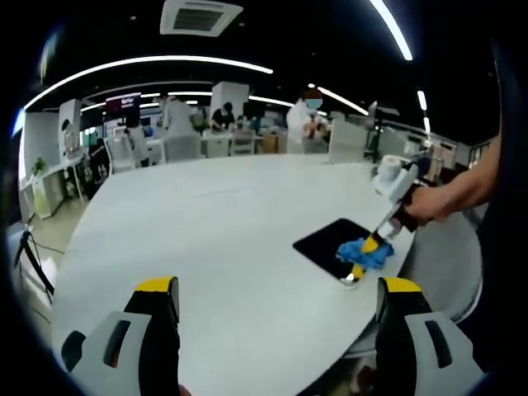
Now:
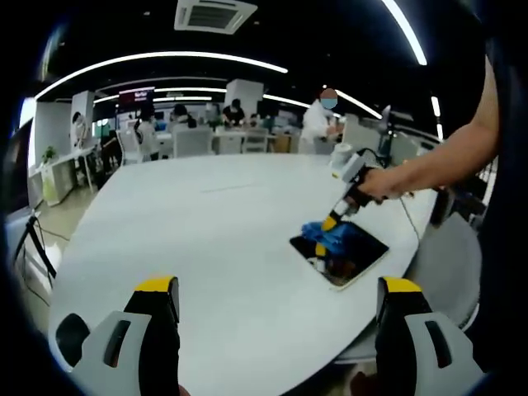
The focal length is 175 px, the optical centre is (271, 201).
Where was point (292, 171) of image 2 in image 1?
[282, 171]
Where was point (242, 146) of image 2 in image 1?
[230, 148]
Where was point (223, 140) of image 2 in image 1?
[211, 144]
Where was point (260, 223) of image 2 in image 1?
[255, 226]
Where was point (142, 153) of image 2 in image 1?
[134, 160]
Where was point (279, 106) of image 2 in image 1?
[265, 107]
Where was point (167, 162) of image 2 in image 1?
[157, 169]
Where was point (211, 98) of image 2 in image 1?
[197, 102]
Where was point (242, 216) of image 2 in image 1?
[236, 219]
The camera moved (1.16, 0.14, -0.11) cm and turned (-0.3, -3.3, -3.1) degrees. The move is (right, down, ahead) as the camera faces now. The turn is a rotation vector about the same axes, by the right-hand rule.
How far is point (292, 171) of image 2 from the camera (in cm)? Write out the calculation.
Match in image 1: (282, 171)
Lens distortion: small
Without the rotation = (282, 171) rotated by (0.3, 3.3, 3.1) degrees = (294, 171)
Shift in x = 294 - 292 = 2 px, too small to triangulate
Estimated depth ~ 98.2 cm
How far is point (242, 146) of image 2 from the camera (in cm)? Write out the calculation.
Match in image 1: (230, 148)
Lens distortion: small
Without the rotation = (230, 148) rotated by (0.3, 3.3, 3.1) degrees = (243, 146)
Shift in x = 243 - 242 = 1 px, too small to triangulate
Estimated depth ~ 320.5 cm
